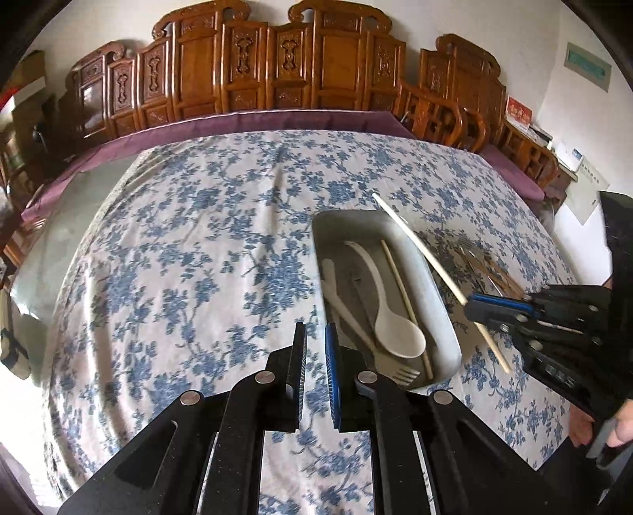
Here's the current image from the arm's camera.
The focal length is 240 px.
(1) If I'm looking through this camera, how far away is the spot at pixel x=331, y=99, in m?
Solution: Approx. 1.008 m.
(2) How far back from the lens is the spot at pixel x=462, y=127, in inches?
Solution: Approx. 24.8 in.
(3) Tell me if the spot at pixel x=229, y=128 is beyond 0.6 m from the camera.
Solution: Yes.
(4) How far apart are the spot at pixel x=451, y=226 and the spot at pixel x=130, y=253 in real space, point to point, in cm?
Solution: Approx. 53.0 cm.
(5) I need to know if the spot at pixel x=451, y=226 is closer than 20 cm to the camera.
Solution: No.
